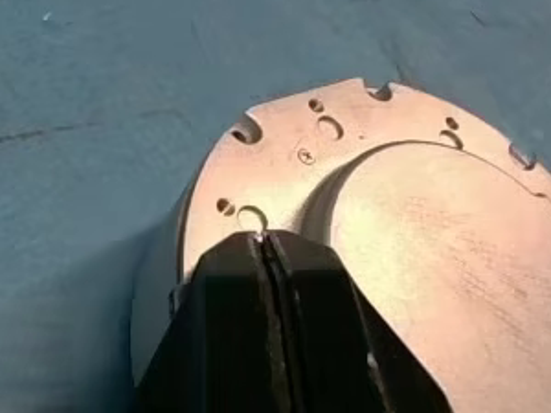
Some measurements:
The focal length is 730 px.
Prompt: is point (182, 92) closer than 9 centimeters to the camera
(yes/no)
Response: no

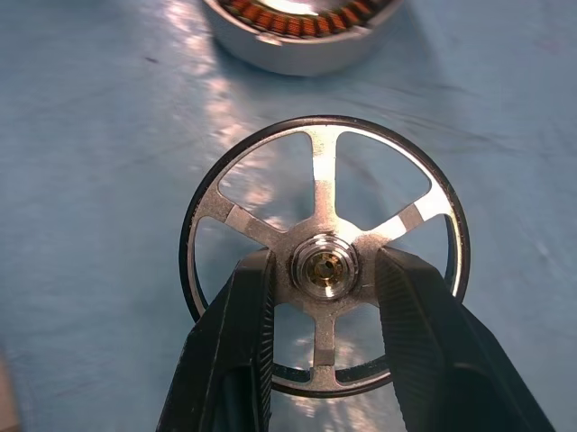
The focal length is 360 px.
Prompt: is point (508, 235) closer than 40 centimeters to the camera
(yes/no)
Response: yes

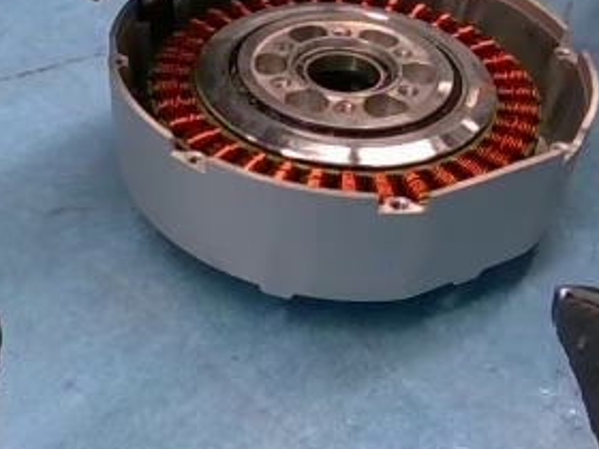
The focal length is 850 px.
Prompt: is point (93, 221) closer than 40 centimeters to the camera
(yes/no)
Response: yes

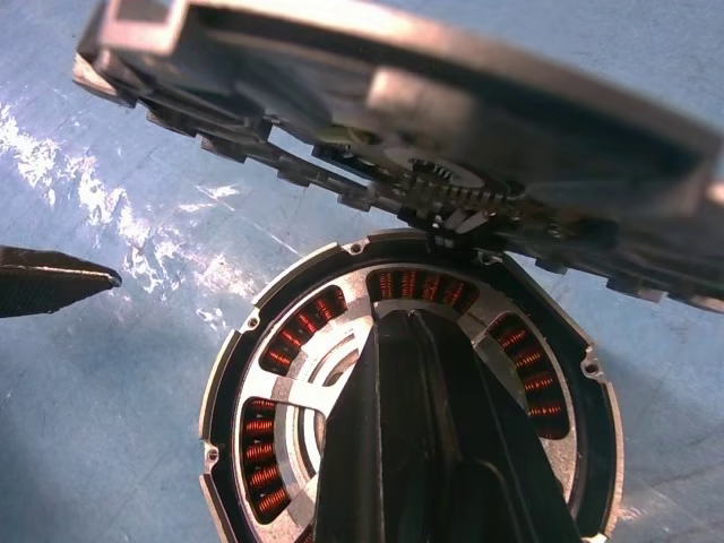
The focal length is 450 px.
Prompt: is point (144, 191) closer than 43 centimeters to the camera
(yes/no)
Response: yes

